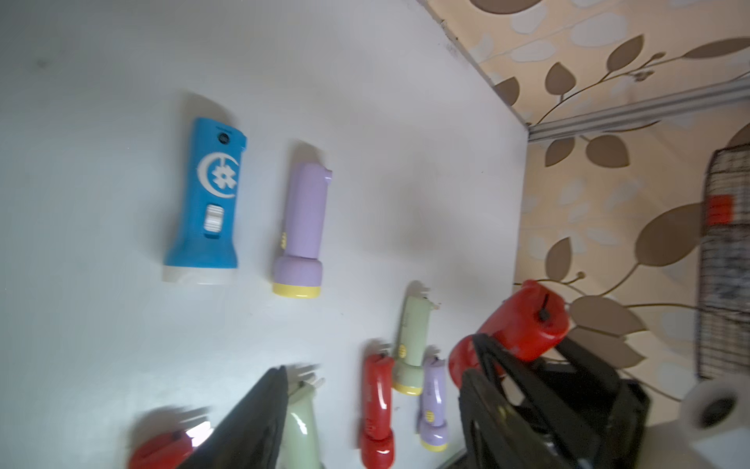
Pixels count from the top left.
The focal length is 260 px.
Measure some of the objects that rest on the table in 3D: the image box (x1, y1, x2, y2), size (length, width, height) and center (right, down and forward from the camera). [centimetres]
1. blue flashlight: [162, 118, 246, 284]; [11.1, 4.0, 4.5]; [-12.7, -2.3, 20.2] cm
2. purple flashlight: [273, 163, 332, 298]; [11.6, 3.6, 4.3]; [-7.3, -0.5, 25.3] cm

